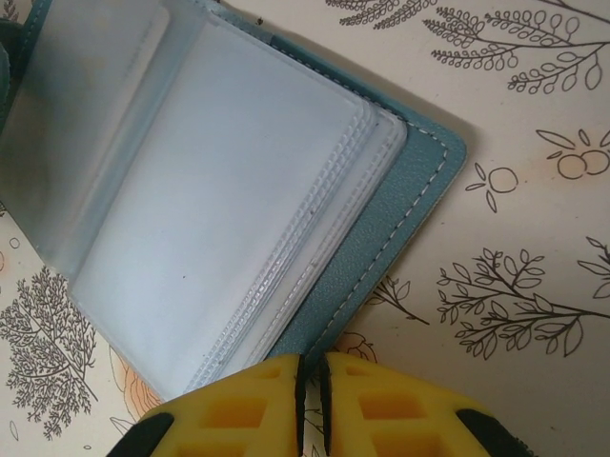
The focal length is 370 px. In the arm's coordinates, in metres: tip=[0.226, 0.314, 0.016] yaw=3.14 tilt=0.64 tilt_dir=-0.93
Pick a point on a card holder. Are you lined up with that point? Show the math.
Card holder: pixel (400, 219)
Going straight down, the gripper lands at: (312, 369)
Error right in the image ≈ 0.023 m
Error up in the image ≈ 0.037 m
Image right, in the arm's axes = (cos(yaw), sin(yaw)) = (cos(3.14), sin(3.14)) = (-1.000, 0.002)
Image up, in the arm's axes = (-sin(yaw), cos(yaw)) = (-0.002, -1.000)
Move = error right × image right + error up × image up = 0.023 × (-1.000, 0.002) + 0.037 × (-0.002, -1.000) = (-0.023, -0.037) m
New position = tip + move = (0.226, 0.314) + (-0.023, -0.037) = (0.203, 0.277) m
Distance to move = √((-0.023)² + (-0.037)²) = 0.044 m
Lined up (within 0.02 m)? 0.044 ≥ 0.02, so no
